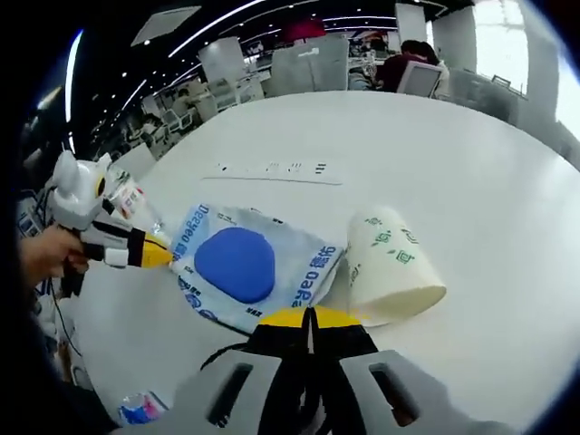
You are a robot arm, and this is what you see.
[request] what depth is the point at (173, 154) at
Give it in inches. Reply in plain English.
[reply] The point at (173, 154) appears at a camera distance of 23.3 in.
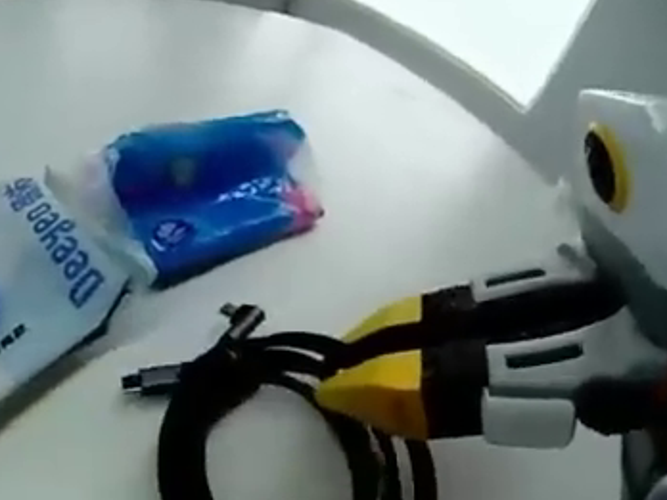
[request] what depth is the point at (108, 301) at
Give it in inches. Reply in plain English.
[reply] The point at (108, 301) appears at a camera distance of 5.3 in.
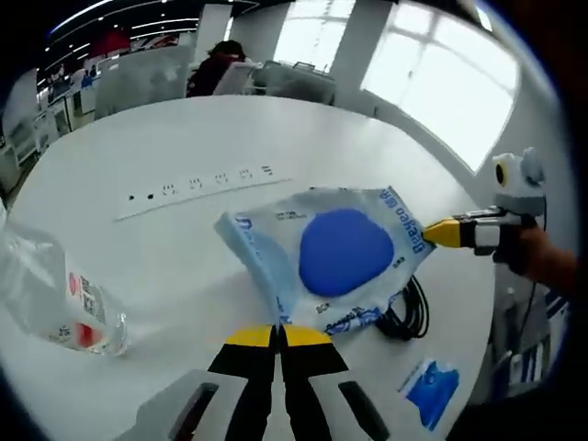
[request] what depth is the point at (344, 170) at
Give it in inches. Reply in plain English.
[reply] The point at (344, 170) appears at a camera distance of 15.8 in.
